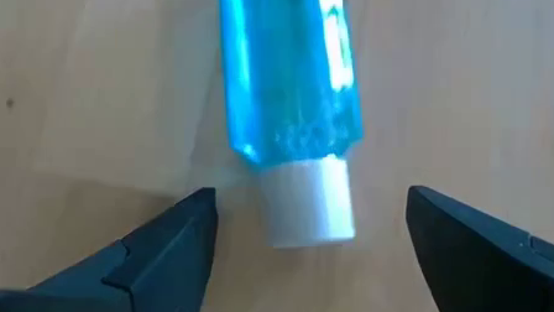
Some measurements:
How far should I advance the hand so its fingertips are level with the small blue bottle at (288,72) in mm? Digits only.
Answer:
6
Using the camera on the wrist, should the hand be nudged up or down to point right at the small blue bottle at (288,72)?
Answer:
up
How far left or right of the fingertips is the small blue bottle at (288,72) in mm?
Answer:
left: 9
